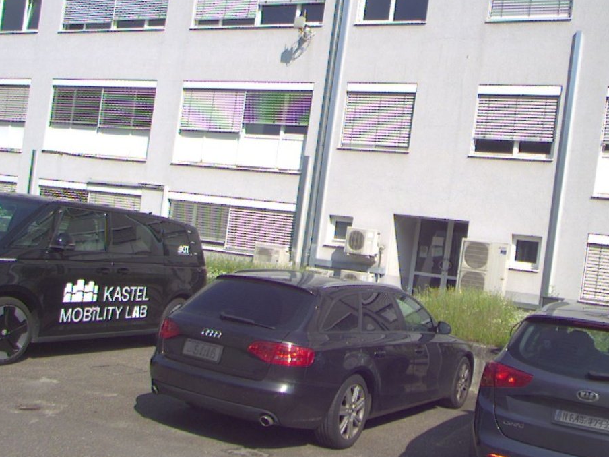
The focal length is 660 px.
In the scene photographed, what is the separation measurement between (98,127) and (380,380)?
17.2m

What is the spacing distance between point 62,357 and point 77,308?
2.15 ft

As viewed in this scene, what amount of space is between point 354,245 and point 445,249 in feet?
8.65

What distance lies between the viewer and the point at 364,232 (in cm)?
1586

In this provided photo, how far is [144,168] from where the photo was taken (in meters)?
20.1

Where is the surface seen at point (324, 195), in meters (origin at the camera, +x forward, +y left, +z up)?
(16.98, -0.54, 0.79)

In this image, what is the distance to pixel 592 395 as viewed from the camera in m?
3.93

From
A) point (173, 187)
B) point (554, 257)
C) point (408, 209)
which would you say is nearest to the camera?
point (554, 257)

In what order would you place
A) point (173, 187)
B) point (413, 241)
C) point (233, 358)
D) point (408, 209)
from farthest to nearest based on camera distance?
point (173, 187), point (413, 241), point (408, 209), point (233, 358)

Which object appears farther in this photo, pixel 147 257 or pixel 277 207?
pixel 277 207

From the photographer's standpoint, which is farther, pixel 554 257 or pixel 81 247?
pixel 554 257

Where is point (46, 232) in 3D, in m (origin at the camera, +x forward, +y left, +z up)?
(9.59, 3.51, -0.06)

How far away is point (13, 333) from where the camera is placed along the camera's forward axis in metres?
7.59

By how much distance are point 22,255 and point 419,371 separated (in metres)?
4.54

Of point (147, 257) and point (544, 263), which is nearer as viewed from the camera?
point (147, 257)

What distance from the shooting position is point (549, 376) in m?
4.13

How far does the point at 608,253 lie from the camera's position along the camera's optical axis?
13.6m

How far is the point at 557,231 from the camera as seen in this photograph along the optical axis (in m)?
14.1

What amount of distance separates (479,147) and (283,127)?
520 centimetres

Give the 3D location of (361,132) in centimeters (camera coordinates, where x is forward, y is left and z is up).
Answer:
(1680, -146, 231)

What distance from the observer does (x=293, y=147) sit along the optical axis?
702 inches

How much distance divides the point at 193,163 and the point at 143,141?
205cm

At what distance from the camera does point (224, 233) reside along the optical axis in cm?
1858
